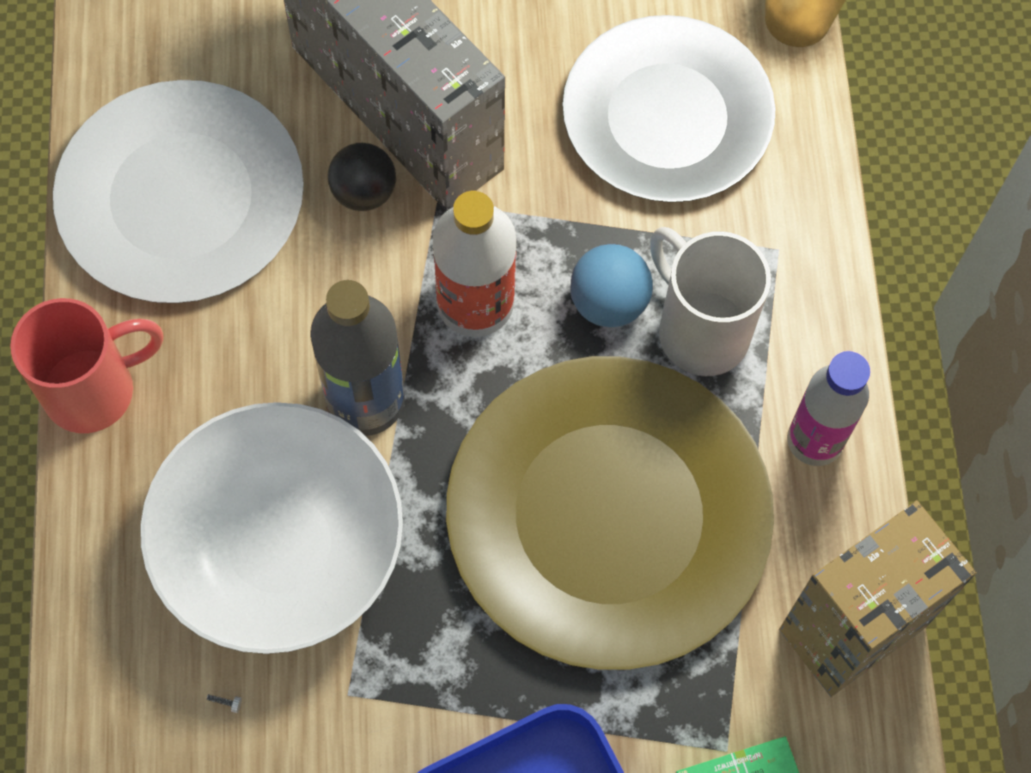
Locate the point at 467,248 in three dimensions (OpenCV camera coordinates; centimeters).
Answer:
(-3.6, -10.3, 135.9)

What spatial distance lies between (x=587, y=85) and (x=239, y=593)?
521mm

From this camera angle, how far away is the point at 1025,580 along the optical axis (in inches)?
81.24

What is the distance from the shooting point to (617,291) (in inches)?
56.39

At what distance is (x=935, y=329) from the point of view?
2.39m

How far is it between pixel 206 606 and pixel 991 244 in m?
1.14

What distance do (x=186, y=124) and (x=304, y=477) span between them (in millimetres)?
334

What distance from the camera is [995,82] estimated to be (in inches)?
99.31

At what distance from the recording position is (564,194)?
1532 mm

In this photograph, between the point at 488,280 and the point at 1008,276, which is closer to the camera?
the point at 488,280

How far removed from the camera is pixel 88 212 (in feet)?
4.95

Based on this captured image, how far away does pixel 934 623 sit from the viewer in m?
2.24

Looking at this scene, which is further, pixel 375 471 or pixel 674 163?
pixel 674 163

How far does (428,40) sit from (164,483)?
39.6cm

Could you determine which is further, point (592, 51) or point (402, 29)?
point (592, 51)

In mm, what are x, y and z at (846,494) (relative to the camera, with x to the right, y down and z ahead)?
(262, 85, 1439)

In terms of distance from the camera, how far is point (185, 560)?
139.5 centimetres
